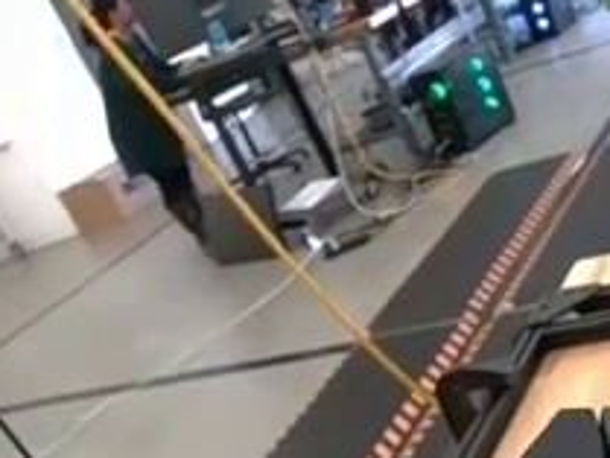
how far is the surface at (593, 123) from the surface at (261, 334) in real life
A rough figure will do.
Answer: Between the surface at (261, 334) and the surface at (593, 123), the distance is 1.8 m.
depth of the surface at (299, 328)
A rough figure will do.
Answer: The surface at (299, 328) sits 3.6 m from the camera.
Give the depth of the surface at (36, 360) relative to the camera. A rough figure will do.
Answer: The surface at (36, 360) appears at a camera distance of 4.8 m.
